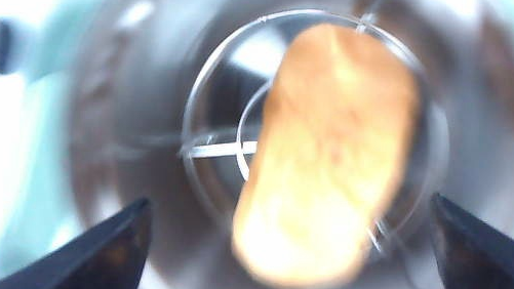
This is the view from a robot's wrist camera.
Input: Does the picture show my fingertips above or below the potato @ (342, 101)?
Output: below
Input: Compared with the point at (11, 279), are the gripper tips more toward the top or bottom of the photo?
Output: top
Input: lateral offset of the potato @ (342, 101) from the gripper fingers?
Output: right 1.7cm
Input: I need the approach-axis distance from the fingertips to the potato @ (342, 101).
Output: 4.4cm
